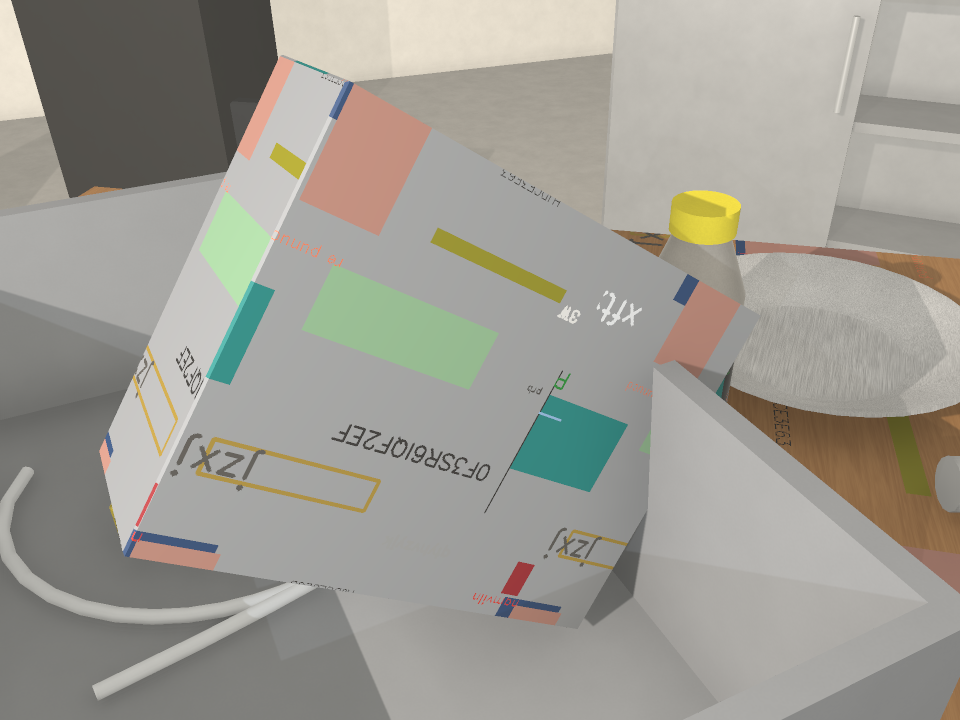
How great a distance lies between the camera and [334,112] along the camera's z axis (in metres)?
0.221

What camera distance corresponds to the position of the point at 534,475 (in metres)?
0.305

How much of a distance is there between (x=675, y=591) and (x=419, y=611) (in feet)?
0.355

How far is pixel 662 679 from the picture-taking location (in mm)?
338

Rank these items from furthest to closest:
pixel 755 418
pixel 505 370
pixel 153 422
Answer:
1. pixel 755 418
2. pixel 505 370
3. pixel 153 422

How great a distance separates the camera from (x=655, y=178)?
168.6 cm

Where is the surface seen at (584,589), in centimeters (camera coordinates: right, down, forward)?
(4.2, 9.1, 34.3)

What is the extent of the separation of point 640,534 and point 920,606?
14.2 centimetres

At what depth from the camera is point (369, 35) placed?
3365 millimetres

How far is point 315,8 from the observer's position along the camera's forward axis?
324.8 cm

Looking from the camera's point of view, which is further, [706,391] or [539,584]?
[539,584]

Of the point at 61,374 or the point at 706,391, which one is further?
the point at 61,374

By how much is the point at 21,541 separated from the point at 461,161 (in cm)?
30.2

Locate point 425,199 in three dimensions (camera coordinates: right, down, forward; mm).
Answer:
(-15, -45, 243)

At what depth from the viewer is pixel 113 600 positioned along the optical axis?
375mm

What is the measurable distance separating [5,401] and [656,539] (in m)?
0.367

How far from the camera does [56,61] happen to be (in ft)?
6.700
